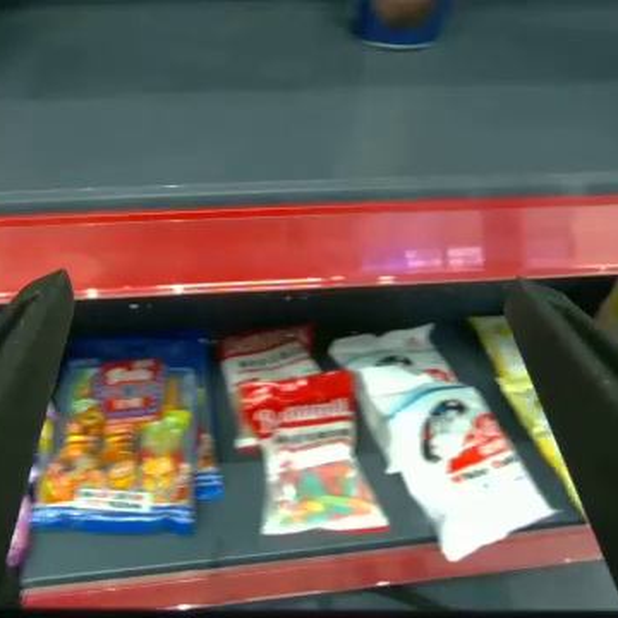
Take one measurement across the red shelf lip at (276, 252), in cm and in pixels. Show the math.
True size ≈ 3.7 cm
Opposite edges: (274, 209), (278, 289)
Apparent size = sqrt((278 - 274)^2 + (289 - 209)^2) = 80 px
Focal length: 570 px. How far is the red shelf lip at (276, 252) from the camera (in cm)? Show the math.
Depth = focal length * true size / apparent size = 570 * 3.7 / 80 = 26.4 cm
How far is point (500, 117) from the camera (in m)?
0.32
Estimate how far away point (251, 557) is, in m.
0.53
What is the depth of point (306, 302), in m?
0.69
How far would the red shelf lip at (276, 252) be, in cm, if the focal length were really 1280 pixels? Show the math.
Depth = focal length * true size / apparent size = 1280 * 3.7 / 80 = 59.2 cm
